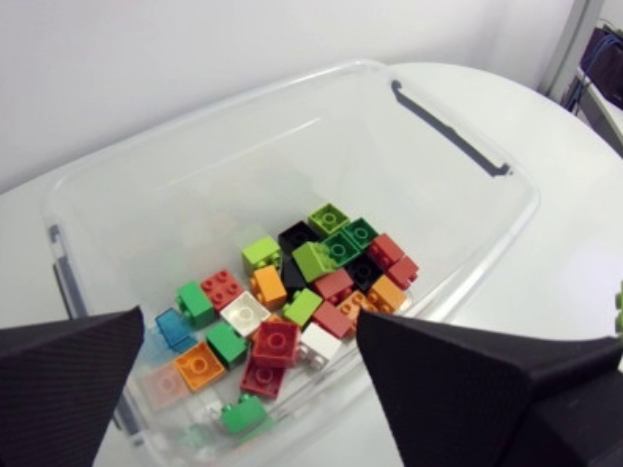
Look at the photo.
Compute the norm of the vector from the spot at x=462, y=317 to the spot at x=409, y=109. Measure in inches. Digits only. Answer: 8.6
Which is closer to where the photo was taken from, the spot at x=179, y=325 or the spot at x=314, y=226? Answer: spot at x=179, y=325
What's the depth to the spot at x=462, y=317 in inches? Digits only. Answer: 13.8
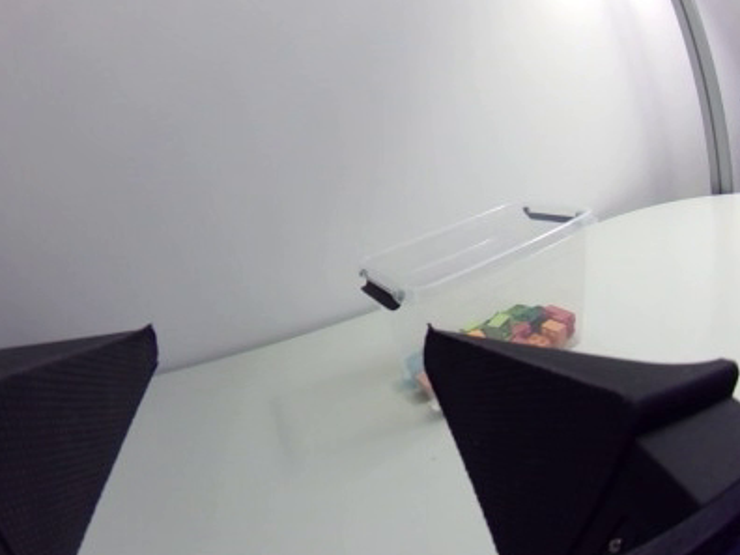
Compute the norm of the vector from the spot at x=423, y=548 to the spot at x=445, y=77. Measure in inches. Digits only. Answer: 31.8
Which is closer to where the photo was taken from, the spot at x=445, y=77 or the spot at x=423, y=548? Answer: spot at x=423, y=548
What's the depth to the spot at x=391, y=6 in inches? Digits only. Answer: 28.8
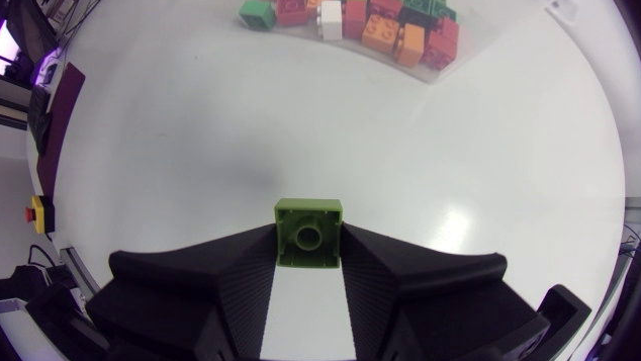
Compute the norm of the vector from the spot at x=188, y=111 to the spot at x=280, y=300. Measure in inches. Digits only. Answer: 8.8
What's the depth to the spot at x=280, y=300 in inches? Digits only. Answer: 8.0
